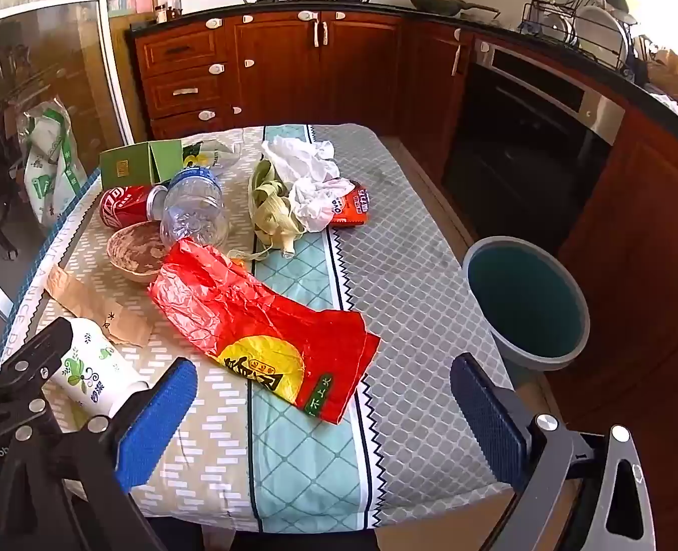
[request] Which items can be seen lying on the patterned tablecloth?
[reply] A bottle, a can, a green box, crumpled tissues, wrappers and a paper cup.
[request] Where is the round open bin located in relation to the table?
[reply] The bin is next to the table, on its right-hand side.
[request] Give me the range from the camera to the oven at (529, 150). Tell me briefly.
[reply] Depth: 25.4 inches.
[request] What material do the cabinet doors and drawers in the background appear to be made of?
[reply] The cabinet doors and drawers appear to be made of reddish-brown wood.
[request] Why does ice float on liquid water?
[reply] Ice floats because it is less dense than liquid water.
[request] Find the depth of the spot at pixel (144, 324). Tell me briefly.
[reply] It's 9.7 inches away.
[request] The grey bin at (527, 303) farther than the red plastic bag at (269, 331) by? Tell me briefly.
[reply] I'd say 9.7 inches.
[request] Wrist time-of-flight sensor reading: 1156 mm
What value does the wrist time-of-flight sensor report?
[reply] 1156 mm
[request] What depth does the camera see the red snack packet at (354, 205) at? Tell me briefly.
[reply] The depth is 13.6 inches.
